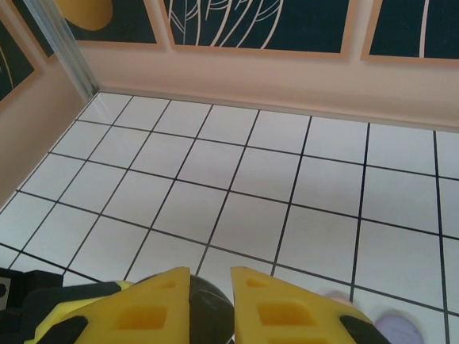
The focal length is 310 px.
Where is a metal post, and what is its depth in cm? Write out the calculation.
Position in the image: (59, 27)
Edges: (46, 40), (68, 26)
Size in the image = sqrt((68 - 46)**2 + (40 - 26)**2) = 26 px
True size ~ 5.7 cm
Depth = focal length * true size / size in the image = 310 * 5.7 / 26 = 68.0 cm
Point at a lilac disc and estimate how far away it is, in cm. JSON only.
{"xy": [399, 329], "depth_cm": 34.1}
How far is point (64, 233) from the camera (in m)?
0.53
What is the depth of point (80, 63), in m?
0.75
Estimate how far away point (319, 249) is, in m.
0.43
